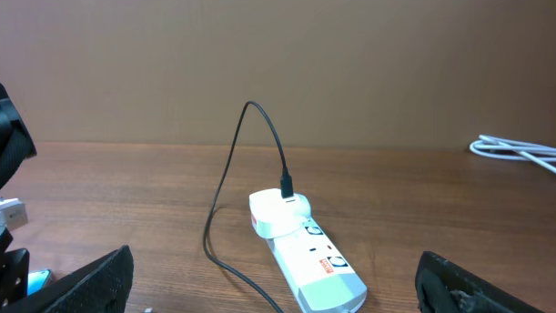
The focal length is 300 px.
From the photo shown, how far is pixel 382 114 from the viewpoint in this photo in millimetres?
598

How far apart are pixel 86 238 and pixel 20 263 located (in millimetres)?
150

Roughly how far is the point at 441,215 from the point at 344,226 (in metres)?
0.143

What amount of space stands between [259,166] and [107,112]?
382 millimetres

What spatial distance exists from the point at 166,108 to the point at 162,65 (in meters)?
0.091

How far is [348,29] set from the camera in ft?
1.751

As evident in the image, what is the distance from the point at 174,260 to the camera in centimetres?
34.6

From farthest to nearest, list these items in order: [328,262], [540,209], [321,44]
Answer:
[321,44] > [540,209] > [328,262]

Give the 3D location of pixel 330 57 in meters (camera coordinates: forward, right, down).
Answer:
(0.559, 0.100, -0.187)

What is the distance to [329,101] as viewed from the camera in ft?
1.961

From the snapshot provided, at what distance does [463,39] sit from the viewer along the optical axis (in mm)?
522

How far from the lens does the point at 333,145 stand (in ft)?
2.099

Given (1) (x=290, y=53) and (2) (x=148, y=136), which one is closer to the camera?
(1) (x=290, y=53)

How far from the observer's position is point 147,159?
1.963ft

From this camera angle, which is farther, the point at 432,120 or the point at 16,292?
the point at 432,120

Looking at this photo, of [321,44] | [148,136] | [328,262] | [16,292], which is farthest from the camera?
[148,136]

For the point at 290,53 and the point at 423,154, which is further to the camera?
the point at 423,154

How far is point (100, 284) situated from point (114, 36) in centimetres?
63.9

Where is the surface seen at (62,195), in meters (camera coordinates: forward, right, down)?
(0.482, -0.358, 0.064)

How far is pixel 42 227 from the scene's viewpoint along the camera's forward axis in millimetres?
406

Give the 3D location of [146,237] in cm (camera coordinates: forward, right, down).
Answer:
(38.4, -17.2, 10.7)

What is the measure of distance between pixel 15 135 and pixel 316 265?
0.279 meters

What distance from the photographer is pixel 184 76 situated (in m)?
0.604
